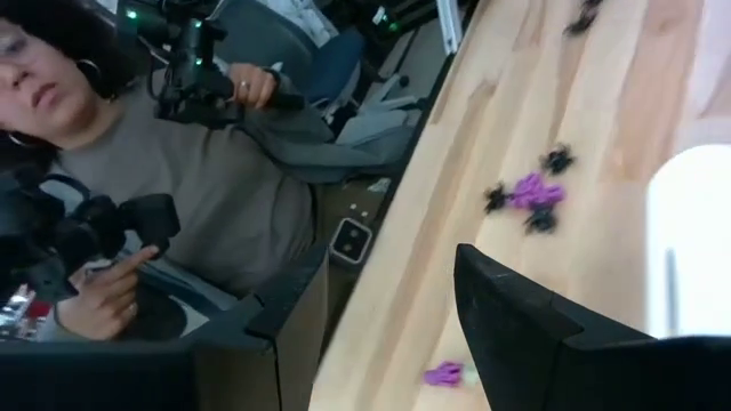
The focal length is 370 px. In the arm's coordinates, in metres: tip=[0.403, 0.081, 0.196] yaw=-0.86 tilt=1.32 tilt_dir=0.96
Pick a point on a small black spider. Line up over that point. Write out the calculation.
Small black spider: at (560, 159)
Going straight down, the gripper lands: below the picture
Gap right in the picture ≈ 0.049 m
Gap up in the picture ≈ 0.192 m
Picture right, in the arm's axes = (cos(yaw), sin(yaw)) = (cos(-0.86), sin(-0.86)) = (0.652, -0.758)
Picture up, in the arm's axes = (-sin(yaw), cos(yaw)) = (0.758, 0.652)
Move = gap right · picture right + gap up · picture up = 0.049 · (0.652, -0.758) + 0.192 · (0.758, 0.652) = (0.177, 0.088) m
New position = tip + move = (0.403, 0.081) + (0.177, 0.088) = (0.580, 0.169) m
Distance to move = √(0.177² + 0.088²) = 0.198 m
Already lined up (within 0.02 m)? 0.198 ≥ 0.02, so no
